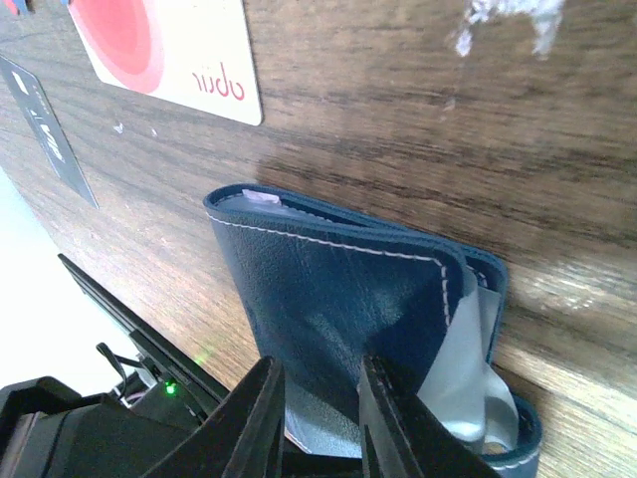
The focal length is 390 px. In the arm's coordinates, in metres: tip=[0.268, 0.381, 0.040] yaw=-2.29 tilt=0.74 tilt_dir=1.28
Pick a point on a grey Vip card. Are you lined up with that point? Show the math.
Grey Vip card: at (23, 84)
Going straight down, the gripper lands at: (342, 357)
Gap right in the picture ≈ -0.219 m
Gap up in the picture ≈ 0.017 m
Picture right, in the arm's axes = (cos(yaw), sin(yaw)) = (cos(-2.29), sin(-2.29)) = (-0.659, -0.752)
Picture up, in the arm's axes = (-sin(yaw), cos(yaw)) = (0.752, -0.659)
Move = gap right × picture right + gap up × picture up = -0.219 × (-0.659, -0.752) + 0.017 × (0.752, -0.659) = (0.157, 0.153) m
Target = tip + move = (0.268, 0.381) + (0.157, 0.153) = (0.425, 0.534) m
Length of the move = √(0.157² + 0.153²) = 0.219 m
Lined up (within 0.02 m)? 0.219 ≥ 0.02, so no
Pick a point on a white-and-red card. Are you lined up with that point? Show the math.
White-and-red card: at (180, 52)
Going straight down, the gripper lands at: (342, 357)
Gap right in the picture ≈ -0.066 m
Gap up in the picture ≈ 0.059 m
Picture right, in the arm's axes = (cos(yaw), sin(yaw)) = (cos(-2.29), sin(-2.29)) = (-0.659, -0.752)
Picture up, in the arm's axes = (-sin(yaw), cos(yaw)) = (0.752, -0.659)
Move = gap right × picture right + gap up × picture up = -0.066 × (-0.659, -0.752) + 0.059 × (0.752, -0.659) = (0.088, 0.011) m
Target = tip + move = (0.268, 0.381) + (0.088, 0.011) = (0.356, 0.392) m
Length of the move = √(0.088² + 0.011²) = 0.089 m
Lined up (within 0.02 m)? 0.089 ≥ 0.02, so no
